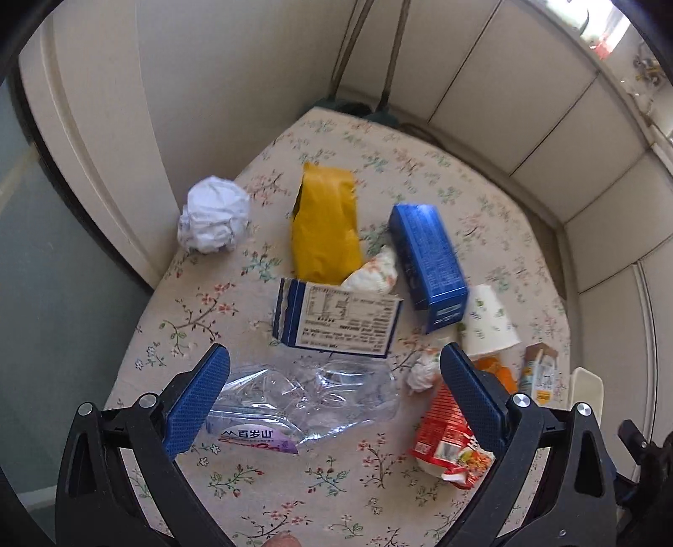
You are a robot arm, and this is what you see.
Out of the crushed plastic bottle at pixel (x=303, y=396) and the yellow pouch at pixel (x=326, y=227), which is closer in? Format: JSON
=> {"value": "crushed plastic bottle"}
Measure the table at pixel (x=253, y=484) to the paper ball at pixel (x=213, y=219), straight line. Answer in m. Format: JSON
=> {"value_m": 0.231}
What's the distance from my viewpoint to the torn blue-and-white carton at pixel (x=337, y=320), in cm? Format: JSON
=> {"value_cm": 21.1}
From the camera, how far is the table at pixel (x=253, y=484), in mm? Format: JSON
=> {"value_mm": 163}
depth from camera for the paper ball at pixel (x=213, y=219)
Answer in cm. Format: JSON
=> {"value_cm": 19.2}
